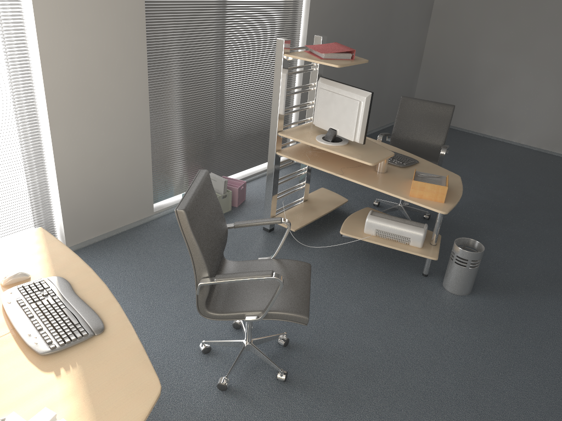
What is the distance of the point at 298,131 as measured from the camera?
3.79 metres

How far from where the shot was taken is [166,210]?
428cm

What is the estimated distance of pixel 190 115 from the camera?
4.23 m

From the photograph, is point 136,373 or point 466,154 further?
point 466,154

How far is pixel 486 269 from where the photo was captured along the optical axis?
12.8 feet

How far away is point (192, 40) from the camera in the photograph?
156 inches

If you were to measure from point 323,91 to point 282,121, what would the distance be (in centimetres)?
38

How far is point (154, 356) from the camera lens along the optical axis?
9.06 ft

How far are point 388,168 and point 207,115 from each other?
1.72 m

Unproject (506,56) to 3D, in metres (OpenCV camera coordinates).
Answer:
(3.11, -2.13, 6.71)

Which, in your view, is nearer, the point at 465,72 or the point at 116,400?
the point at 116,400

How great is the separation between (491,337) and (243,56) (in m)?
3.12

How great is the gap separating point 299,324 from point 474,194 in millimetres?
3015

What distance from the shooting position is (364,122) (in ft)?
11.2

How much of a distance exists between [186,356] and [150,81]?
215 cm

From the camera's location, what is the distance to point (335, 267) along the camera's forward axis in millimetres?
3738

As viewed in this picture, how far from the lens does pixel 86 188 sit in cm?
358

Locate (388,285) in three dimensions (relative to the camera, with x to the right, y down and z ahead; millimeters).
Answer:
(793, 551, 3579)

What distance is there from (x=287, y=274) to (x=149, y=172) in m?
1.87

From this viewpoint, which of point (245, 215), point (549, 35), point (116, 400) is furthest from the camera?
point (549, 35)

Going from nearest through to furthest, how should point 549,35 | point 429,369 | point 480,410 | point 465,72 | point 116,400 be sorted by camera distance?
point 116,400, point 480,410, point 429,369, point 549,35, point 465,72

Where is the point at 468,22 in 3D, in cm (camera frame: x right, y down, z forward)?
(265, -266, 688)

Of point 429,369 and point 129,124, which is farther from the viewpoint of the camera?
point 129,124
